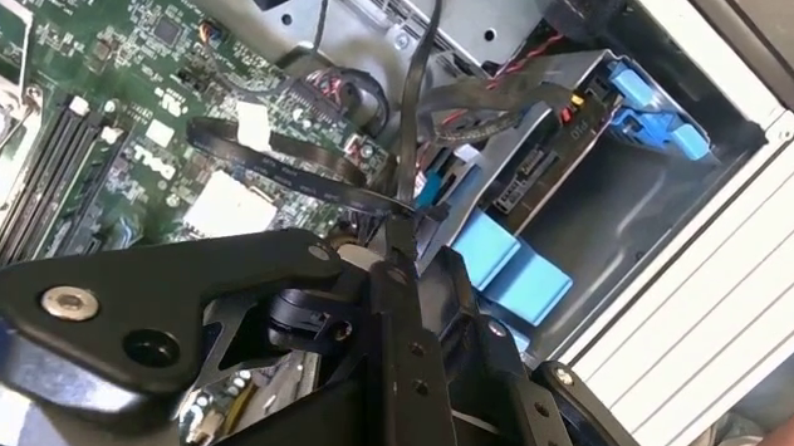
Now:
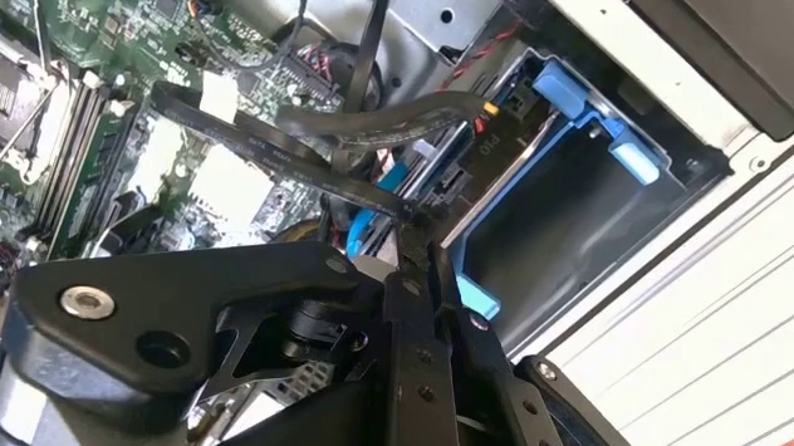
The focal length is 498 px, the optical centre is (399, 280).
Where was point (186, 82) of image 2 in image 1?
[183, 108]
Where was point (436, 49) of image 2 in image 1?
[479, 64]
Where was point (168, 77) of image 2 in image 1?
[163, 104]
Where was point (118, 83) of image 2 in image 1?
[107, 110]
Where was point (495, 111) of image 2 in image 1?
[581, 102]
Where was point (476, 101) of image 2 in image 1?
[566, 93]
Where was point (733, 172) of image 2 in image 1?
[767, 142]
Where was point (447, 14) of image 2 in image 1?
[490, 33]
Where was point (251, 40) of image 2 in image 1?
[257, 67]
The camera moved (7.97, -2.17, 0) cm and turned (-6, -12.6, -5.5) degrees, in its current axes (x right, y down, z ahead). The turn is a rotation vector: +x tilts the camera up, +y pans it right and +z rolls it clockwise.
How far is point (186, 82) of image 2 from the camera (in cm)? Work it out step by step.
In image 1: (183, 108)
Lens distortion: small
With the camera's turn undone = (183, 108) rotated by (6, 12.6, 5.5) degrees = (316, 46)
Parallax in x = 316 − 186 = 130 px
Pixels from centre = 316 − 399 = -83 px
Depth = (focal length × move right − pixels from centre × move ahead) ÷ parallax = (498 × 7.97 − (-83) × 0) ÷ 130 = (3969.06 − 0) ÷ 130 = 3969.06 ÷ 130 = 30.5 cm
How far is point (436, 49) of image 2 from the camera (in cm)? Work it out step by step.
In image 1: (479, 64)
Lens distortion: small
With the camera's turn undone = (479, 64) rotated by (6, 12.6, 5.5) degrees = (632, -4)
Parallax in x = 632 − 436 = 196 px
Pixels from centre = 632 − 399 = 233 px
Depth = (focal length × move right − pixels from centre × move ahead) ÷ parallax = (498 × 7.97 − 233 × 0) ÷ 196 = (3969.06 − 0) ÷ 196 = 3969.06 ÷ 196 = 20.3 cm
